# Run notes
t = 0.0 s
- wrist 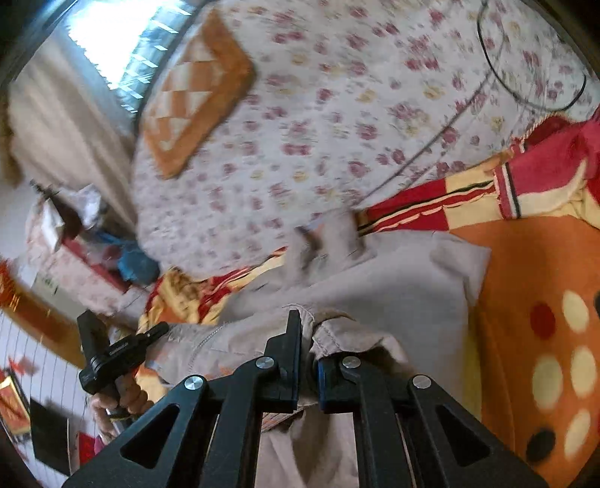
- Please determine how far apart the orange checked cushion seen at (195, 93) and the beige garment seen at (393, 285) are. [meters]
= 0.491
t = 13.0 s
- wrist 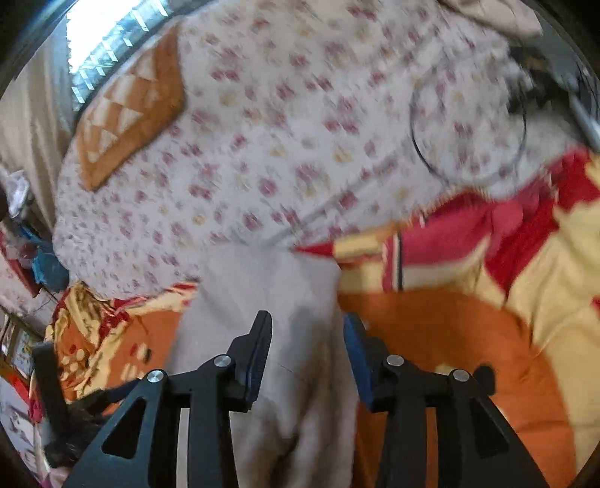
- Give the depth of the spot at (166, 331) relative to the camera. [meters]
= 0.341
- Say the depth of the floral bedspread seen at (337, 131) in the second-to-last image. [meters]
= 0.314
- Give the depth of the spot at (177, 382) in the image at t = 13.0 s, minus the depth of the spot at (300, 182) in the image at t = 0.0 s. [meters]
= -0.316
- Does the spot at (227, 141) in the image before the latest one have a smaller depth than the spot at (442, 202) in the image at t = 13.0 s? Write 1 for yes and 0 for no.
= 0
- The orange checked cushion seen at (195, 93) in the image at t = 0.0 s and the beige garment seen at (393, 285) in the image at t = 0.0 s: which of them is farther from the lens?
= orange checked cushion
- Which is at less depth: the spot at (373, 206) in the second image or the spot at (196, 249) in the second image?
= spot at (373, 206) in the second image
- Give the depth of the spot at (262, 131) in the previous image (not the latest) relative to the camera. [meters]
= 0.383
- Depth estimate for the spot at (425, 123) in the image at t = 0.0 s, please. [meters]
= 0.242
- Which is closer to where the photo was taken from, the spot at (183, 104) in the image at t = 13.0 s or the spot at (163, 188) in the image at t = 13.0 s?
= spot at (183, 104) in the image at t = 13.0 s
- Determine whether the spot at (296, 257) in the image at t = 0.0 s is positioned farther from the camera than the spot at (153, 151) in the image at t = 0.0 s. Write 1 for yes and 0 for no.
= 0
